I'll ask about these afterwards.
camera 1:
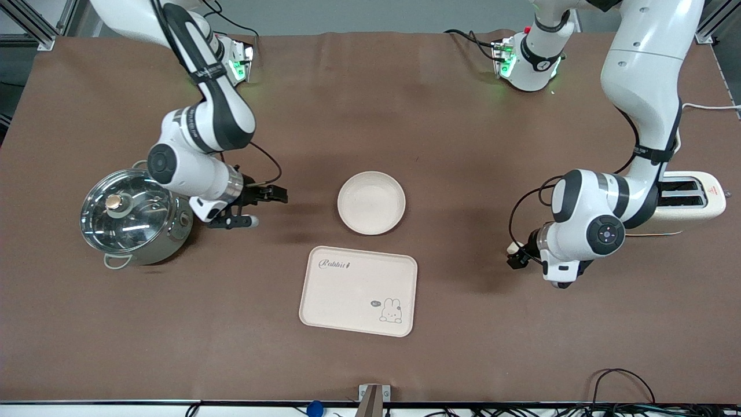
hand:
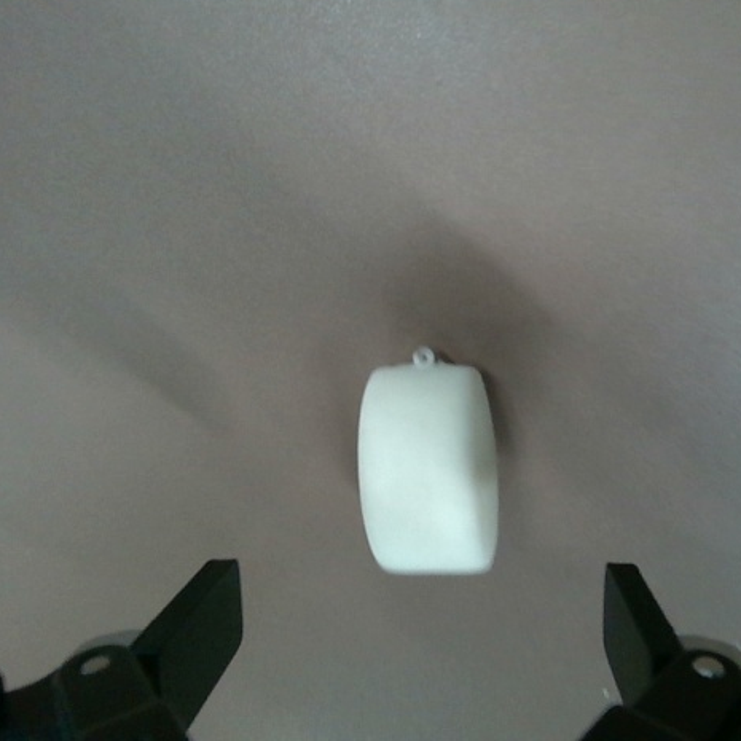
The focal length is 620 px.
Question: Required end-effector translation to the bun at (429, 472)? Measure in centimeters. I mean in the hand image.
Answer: right by 0.2 centimeters, up by 3.3 centimeters, forward by 0.7 centimeters

